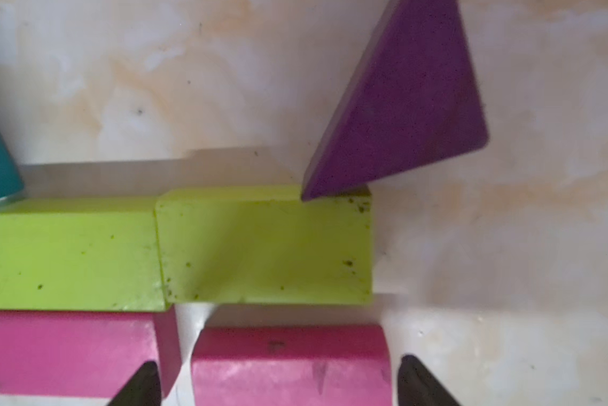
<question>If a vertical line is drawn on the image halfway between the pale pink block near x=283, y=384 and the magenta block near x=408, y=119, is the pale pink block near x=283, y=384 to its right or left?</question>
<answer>Left</answer>
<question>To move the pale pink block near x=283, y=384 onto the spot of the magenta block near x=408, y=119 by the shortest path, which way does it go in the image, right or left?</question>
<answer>Right</answer>
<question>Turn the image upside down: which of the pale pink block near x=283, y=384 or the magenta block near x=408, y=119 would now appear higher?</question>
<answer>The pale pink block</answer>
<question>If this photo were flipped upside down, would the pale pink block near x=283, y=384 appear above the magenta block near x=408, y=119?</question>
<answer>Yes</answer>
